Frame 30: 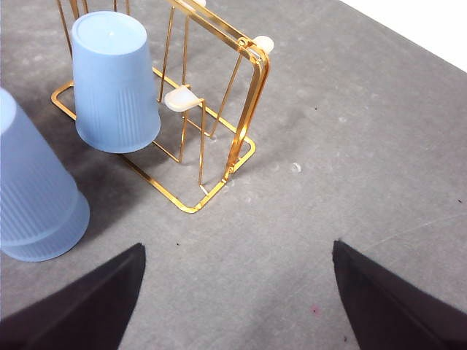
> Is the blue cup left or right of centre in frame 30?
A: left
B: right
A: left
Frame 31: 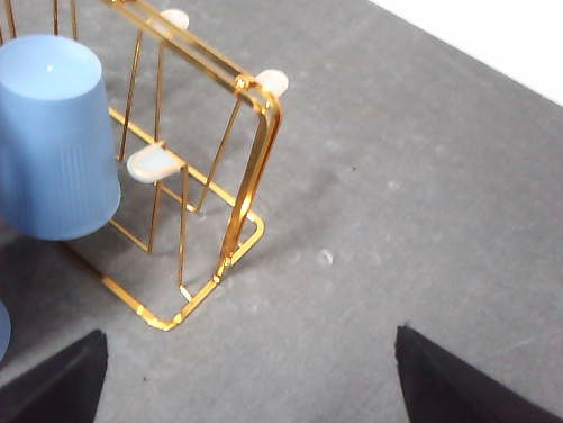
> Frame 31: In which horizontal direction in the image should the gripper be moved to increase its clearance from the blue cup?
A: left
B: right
B: right
